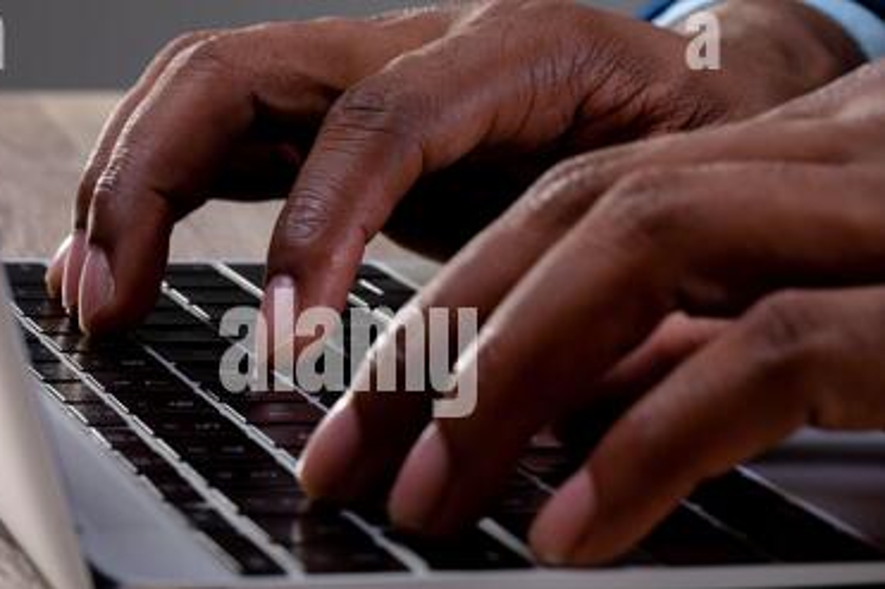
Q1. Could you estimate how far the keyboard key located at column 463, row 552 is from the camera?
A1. Approximately 19.1 inches.

